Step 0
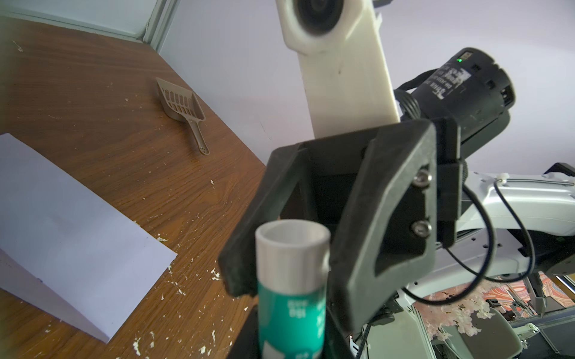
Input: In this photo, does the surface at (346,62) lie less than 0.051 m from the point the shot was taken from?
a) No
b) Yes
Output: a
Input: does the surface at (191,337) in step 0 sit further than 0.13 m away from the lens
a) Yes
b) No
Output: a
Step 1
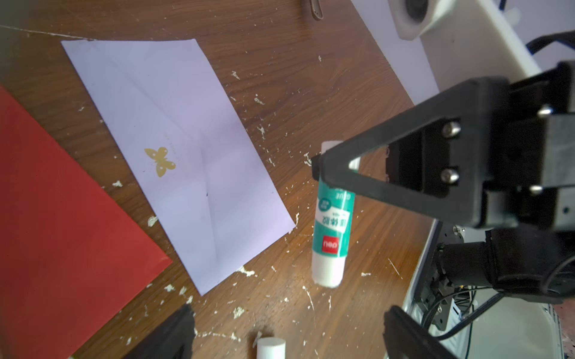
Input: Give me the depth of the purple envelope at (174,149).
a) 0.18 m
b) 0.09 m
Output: a
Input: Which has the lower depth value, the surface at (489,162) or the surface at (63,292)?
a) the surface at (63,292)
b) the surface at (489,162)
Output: b
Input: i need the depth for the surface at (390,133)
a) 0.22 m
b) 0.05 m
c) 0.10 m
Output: c
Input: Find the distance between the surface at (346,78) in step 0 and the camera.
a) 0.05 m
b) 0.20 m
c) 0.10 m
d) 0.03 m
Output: c
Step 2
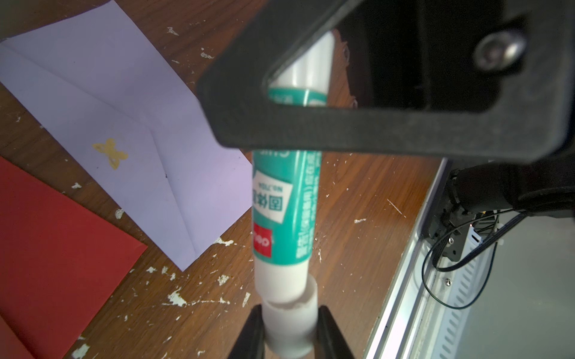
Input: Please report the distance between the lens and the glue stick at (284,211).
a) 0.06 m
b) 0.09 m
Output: a
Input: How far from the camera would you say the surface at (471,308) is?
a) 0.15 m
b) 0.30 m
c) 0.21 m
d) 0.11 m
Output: b
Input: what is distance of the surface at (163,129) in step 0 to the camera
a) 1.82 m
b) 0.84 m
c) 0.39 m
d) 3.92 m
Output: c
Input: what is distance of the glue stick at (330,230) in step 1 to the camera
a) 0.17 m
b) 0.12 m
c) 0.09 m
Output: b
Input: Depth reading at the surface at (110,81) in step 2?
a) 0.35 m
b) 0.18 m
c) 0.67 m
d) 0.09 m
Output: b
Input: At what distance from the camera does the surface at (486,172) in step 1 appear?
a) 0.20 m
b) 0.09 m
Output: b
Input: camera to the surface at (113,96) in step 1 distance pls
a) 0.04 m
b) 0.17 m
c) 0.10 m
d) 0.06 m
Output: b
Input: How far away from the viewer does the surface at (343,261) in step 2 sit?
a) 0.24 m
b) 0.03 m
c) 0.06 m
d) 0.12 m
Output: a
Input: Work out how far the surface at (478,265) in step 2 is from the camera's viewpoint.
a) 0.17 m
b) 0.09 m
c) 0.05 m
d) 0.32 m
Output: d
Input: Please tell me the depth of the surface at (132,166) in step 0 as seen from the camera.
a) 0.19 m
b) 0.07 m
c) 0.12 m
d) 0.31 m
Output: d
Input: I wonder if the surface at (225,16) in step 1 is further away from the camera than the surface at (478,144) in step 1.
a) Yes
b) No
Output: a
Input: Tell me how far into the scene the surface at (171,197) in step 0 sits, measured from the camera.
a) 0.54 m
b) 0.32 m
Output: b
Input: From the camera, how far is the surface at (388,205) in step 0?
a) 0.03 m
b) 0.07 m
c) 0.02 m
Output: b
